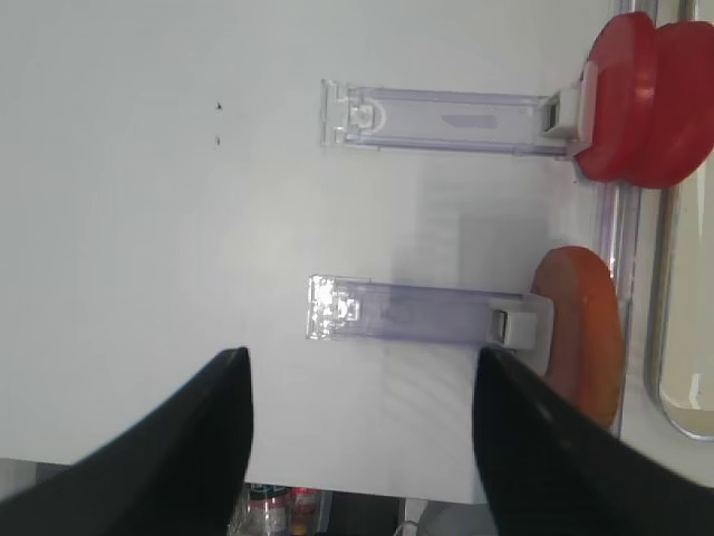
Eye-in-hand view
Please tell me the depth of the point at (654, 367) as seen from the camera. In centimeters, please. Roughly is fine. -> 32
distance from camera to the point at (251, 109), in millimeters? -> 329
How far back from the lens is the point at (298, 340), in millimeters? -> 332
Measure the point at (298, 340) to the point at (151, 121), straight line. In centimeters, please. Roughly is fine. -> 16
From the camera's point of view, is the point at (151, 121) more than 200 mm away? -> Yes
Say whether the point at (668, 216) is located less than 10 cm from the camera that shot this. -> No
